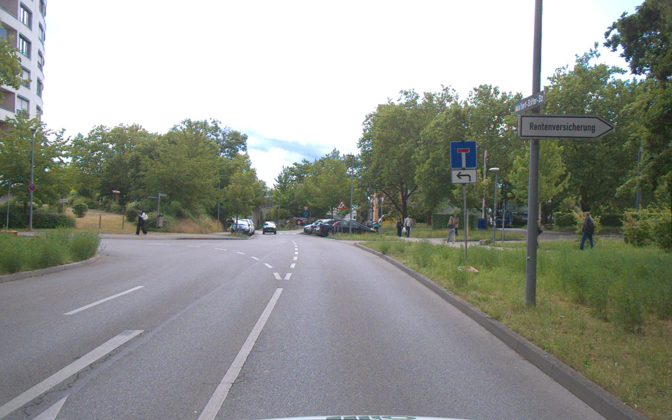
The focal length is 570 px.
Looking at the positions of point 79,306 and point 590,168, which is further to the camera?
point 590,168

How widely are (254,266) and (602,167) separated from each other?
34.8 metres

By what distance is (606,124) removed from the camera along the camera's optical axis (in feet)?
27.7

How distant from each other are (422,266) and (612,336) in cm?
782

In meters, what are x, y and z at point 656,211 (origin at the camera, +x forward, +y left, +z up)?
(24.17, -13.46, -0.19)

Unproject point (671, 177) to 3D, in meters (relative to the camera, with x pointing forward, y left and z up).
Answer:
(8.98, -5.24, 0.45)

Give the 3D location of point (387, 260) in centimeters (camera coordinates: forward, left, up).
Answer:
(1904, -155, -173)

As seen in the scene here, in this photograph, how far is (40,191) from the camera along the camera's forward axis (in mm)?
35509

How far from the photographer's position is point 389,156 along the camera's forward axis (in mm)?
69337

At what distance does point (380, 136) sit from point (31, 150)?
43869mm

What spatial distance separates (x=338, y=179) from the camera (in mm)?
64235

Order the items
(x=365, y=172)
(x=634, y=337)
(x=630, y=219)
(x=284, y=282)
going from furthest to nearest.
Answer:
(x=365, y=172), (x=630, y=219), (x=284, y=282), (x=634, y=337)

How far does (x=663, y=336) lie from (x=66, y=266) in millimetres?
12657

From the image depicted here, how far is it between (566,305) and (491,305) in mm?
1101

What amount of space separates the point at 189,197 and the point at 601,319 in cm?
4015

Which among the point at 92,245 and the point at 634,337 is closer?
the point at 634,337

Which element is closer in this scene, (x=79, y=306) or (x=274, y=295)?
(x=79, y=306)

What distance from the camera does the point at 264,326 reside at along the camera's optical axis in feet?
24.6

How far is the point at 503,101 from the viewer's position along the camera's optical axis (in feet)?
175

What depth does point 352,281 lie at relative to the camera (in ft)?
41.4

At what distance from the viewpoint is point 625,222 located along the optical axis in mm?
26713

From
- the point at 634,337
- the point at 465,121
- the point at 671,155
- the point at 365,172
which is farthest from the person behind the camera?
the point at 365,172

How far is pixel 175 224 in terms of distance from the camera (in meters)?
42.3
